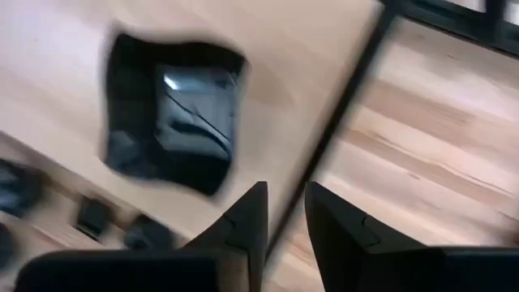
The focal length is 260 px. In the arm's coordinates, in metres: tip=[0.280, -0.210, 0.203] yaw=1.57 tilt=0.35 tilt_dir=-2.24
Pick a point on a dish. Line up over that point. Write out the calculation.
Dish: pixel (173, 122)
Spot straight below the gripper: (308, 161)
Error right in the picture ~ -0.079 m
Error up in the picture ~ 0.026 m
Picture right, in the arm's axes = (cos(yaw), sin(yaw)) = (cos(1.57), sin(1.57)) = (0.001, 1.000)
Picture up, in the arm's axes = (-sin(yaw), cos(yaw)) = (-1.000, 0.001)
Move = error right * picture right + error up * picture up = -0.079 * (0.001, 1.000) + 0.026 * (-1.000, 0.001) = (-0.026, -0.079) m
Goal = tip + move = (0.280, -0.210) + (-0.026, -0.079) = (0.254, -0.289) m
Length of the move = sqrt((-0.026)**2 + (-0.079)**2) = 0.083 m
Already lined up (within 0.02 m)? 0.083 >= 0.02, so no
